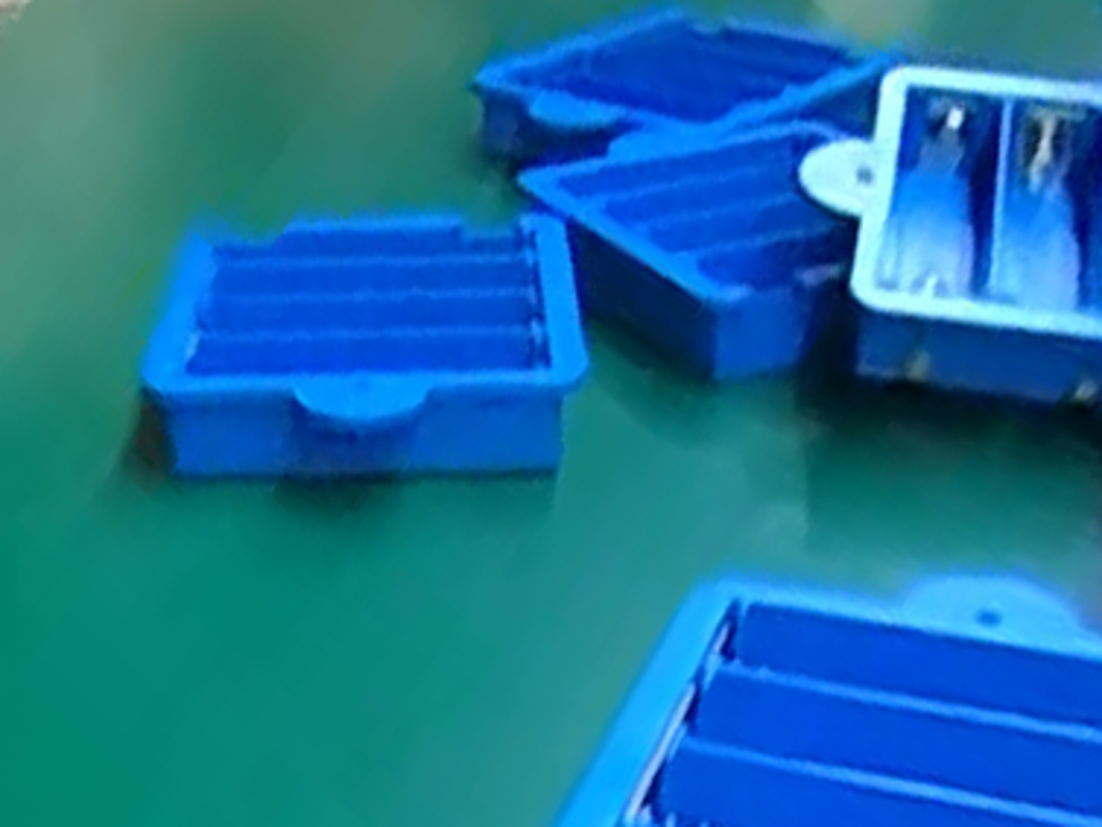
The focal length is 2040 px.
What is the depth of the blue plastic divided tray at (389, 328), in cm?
31.6
